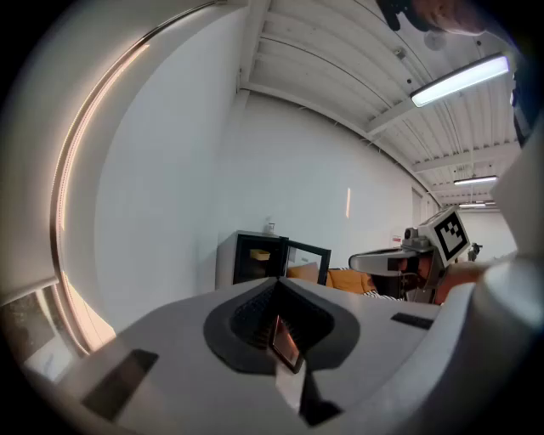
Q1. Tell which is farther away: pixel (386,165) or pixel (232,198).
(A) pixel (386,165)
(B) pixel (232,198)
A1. A

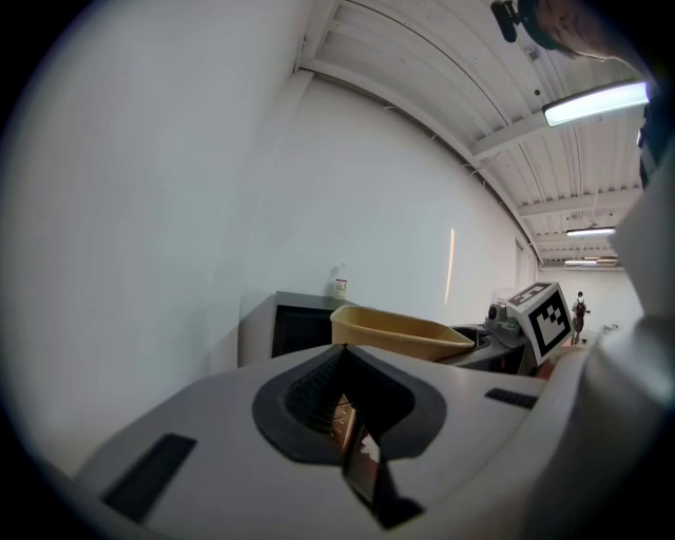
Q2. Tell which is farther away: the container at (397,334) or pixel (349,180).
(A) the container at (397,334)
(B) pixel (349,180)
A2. B

